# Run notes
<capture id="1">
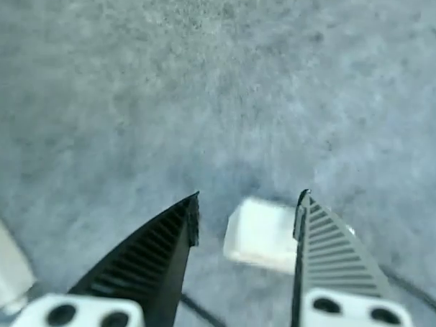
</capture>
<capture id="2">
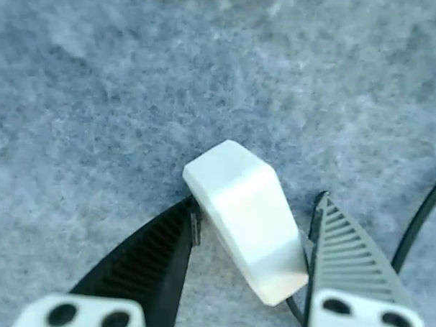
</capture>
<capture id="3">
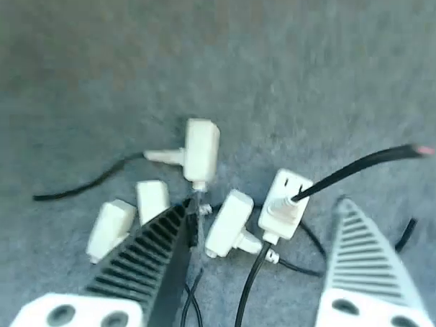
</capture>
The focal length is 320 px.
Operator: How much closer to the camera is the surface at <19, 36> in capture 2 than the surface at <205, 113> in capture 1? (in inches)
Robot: 1.4 inches
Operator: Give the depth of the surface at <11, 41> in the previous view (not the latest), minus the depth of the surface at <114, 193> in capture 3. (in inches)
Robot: -7.7 inches
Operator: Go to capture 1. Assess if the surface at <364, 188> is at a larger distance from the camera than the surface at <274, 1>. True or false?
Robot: True
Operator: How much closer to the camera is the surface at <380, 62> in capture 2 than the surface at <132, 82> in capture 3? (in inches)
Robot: 7.2 inches
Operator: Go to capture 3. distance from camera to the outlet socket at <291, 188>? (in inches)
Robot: 9.2 inches
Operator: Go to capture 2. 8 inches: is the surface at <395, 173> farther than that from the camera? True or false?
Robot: False
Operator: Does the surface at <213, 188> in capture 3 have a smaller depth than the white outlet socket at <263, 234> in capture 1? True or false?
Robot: False
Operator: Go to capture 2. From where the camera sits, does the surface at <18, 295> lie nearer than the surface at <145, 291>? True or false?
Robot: False
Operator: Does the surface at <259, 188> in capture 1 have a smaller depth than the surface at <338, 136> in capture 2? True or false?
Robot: False
